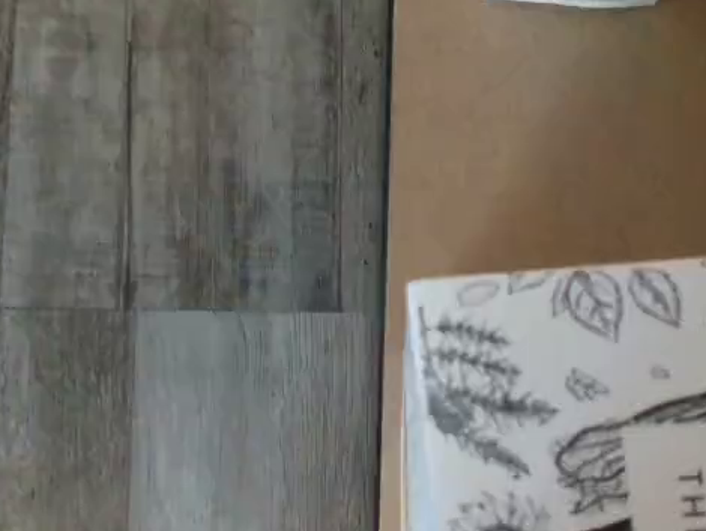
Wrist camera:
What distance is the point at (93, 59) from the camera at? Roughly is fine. about 0.39 m
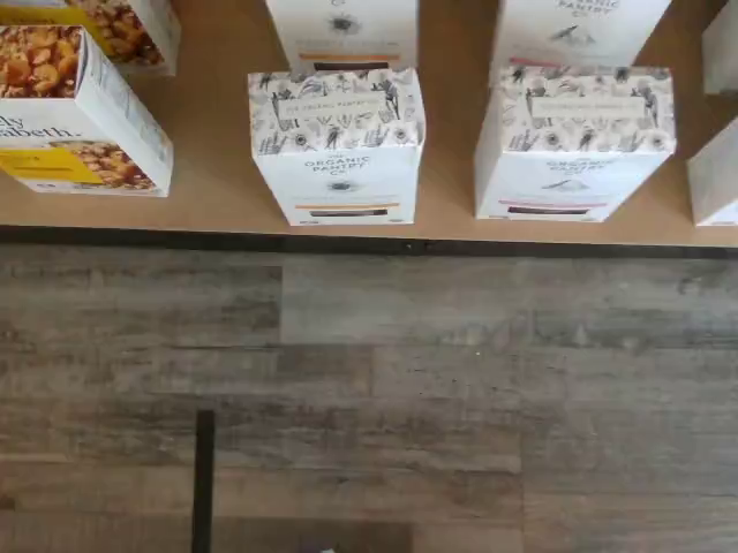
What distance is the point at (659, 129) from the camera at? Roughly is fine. about 0.49 m
